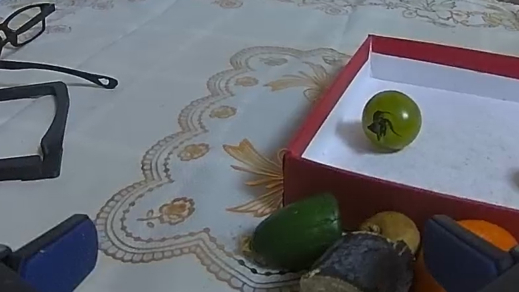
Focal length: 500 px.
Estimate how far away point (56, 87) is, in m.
0.346
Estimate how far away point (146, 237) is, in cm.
21.4
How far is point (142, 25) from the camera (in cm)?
49.7
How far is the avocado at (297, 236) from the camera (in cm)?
20.6
